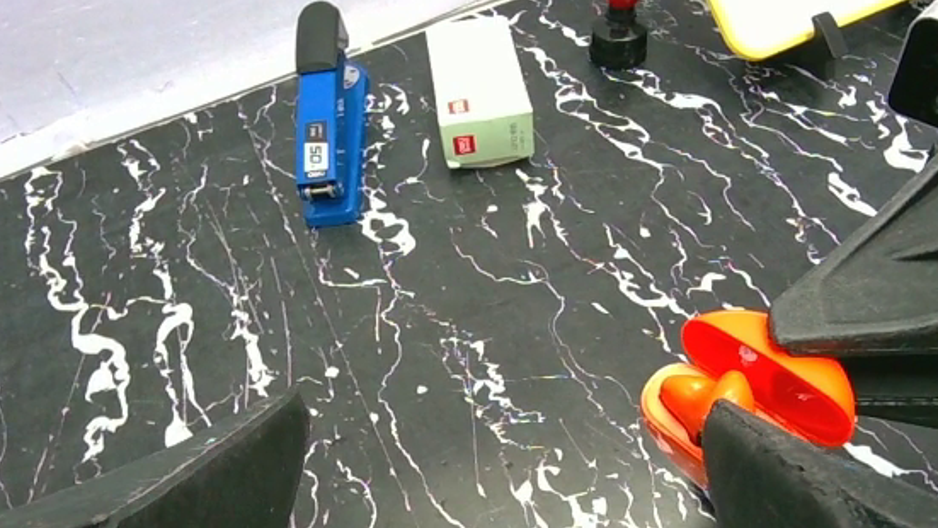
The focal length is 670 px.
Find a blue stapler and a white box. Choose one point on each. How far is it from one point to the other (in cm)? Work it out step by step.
Blue stapler: at (334, 84), depth ~ 40.2 cm
White box: at (480, 96), depth ~ 39.8 cm
Gap in the image plane ~ 8.9 cm
Depth gap = 40.2 - 39.8 = 0.4 cm
Total distance = sqrt(gap in the image plane**2 + depth gap**2) = sqrt(8.9**2 + 0.4**2) = 8.9 cm
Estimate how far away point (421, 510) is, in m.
0.298
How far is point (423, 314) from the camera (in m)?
0.358
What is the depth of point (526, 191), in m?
0.405
